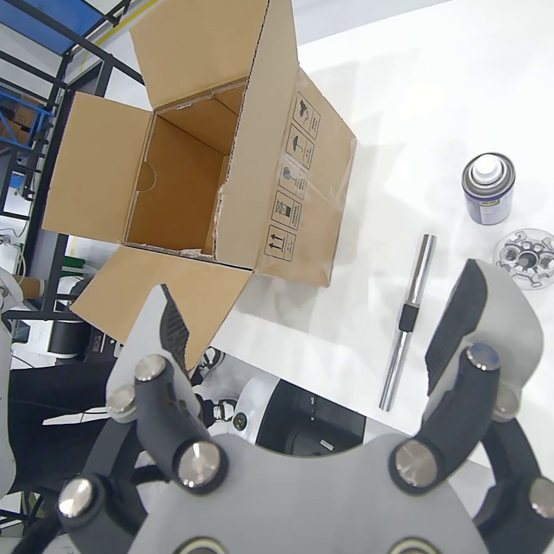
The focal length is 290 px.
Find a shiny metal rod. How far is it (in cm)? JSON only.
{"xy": [408, 315], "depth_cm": 35.7}
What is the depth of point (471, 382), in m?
0.071
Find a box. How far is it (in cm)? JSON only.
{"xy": [217, 155], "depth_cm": 58.9}
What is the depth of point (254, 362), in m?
0.488
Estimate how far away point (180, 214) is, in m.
0.539
